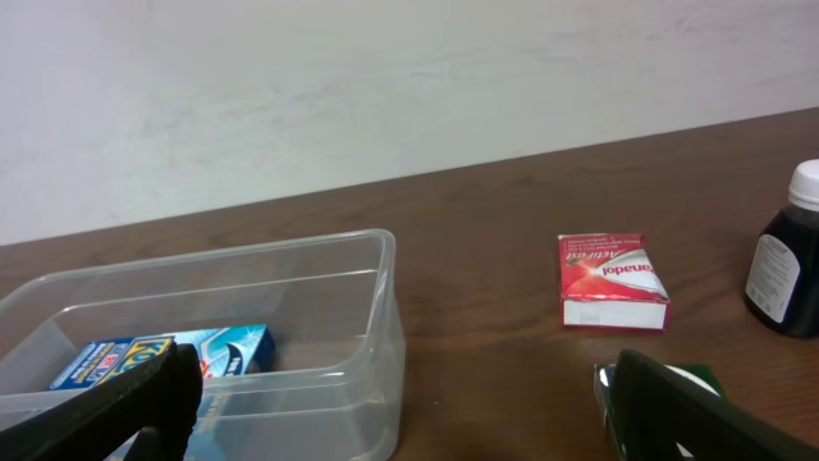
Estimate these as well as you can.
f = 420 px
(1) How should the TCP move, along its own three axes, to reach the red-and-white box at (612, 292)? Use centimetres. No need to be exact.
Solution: 15 centimetres right; 9 centimetres down; 18 centimetres forward
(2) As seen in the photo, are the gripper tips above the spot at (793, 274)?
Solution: no
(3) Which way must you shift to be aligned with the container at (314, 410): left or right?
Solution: left
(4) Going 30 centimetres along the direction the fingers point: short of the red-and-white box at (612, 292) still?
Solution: no
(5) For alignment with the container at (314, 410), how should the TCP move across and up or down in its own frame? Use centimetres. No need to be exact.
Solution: 5 centimetres left; 10 centimetres down
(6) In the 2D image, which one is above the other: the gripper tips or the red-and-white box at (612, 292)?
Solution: the red-and-white box at (612, 292)
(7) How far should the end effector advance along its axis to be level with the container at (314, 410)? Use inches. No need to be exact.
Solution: 3 inches
